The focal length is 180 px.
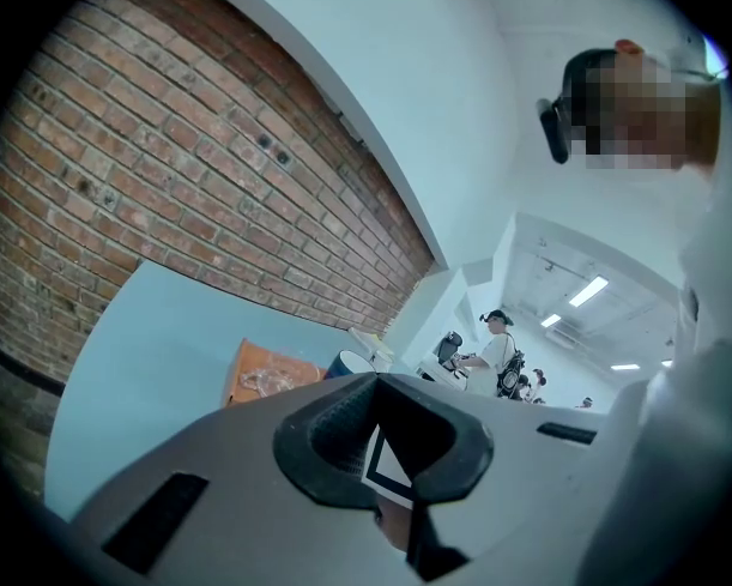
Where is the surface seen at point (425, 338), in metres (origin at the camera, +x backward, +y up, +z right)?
(-1.233, -0.326, 0.424)

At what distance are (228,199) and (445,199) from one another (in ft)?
2.772

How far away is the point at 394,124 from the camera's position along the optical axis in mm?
428

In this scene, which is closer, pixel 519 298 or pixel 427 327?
pixel 427 327

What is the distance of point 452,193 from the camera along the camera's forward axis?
30.03 inches

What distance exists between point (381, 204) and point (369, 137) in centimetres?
28.5

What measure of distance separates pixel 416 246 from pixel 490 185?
0.752 meters

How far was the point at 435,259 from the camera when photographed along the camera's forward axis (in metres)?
1.197

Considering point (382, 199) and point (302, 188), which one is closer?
point (302, 188)

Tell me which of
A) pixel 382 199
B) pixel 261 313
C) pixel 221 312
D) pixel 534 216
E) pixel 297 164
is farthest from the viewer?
pixel 534 216

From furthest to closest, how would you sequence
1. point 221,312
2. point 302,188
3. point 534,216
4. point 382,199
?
1. point 534,216
2. point 382,199
3. point 302,188
4. point 221,312

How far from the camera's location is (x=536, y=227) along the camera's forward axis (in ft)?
3.377

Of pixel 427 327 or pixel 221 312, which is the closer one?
pixel 221 312

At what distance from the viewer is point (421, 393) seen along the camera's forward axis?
0.083 m

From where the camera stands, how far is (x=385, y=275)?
37.12 inches

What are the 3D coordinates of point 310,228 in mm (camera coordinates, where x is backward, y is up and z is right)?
(-585, 220, -189)

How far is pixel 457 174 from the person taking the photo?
2.361ft

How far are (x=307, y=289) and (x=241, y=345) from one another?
0.438 metres

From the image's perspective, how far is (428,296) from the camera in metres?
1.143

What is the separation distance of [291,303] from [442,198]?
79.7 cm

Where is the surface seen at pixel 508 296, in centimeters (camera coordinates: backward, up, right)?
(-435.7, -12.8, 406.0)

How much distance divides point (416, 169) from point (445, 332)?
2.100 meters

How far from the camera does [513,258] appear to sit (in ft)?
9.270
